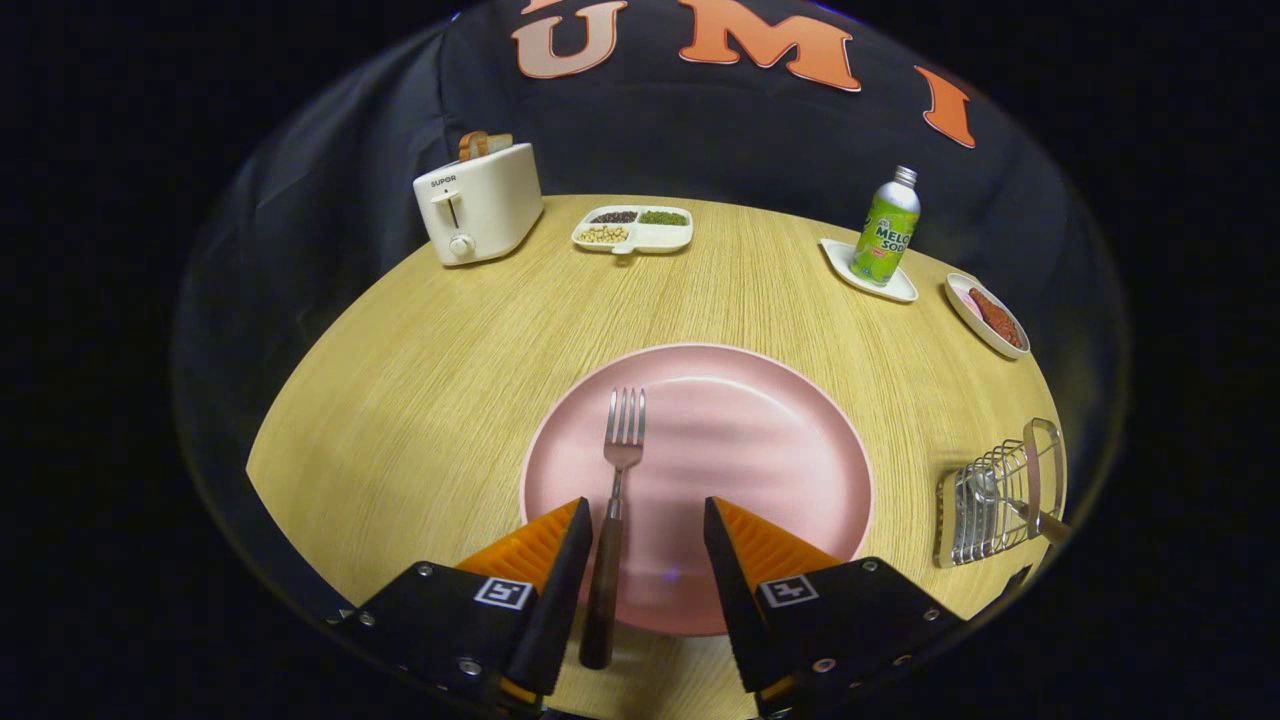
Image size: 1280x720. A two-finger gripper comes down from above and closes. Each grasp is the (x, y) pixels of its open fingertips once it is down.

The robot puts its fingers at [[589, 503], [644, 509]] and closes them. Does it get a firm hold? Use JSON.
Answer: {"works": true}

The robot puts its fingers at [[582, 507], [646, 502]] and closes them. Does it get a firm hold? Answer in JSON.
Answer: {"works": true}

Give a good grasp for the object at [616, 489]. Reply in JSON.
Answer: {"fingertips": [[596, 502], [637, 506]]}

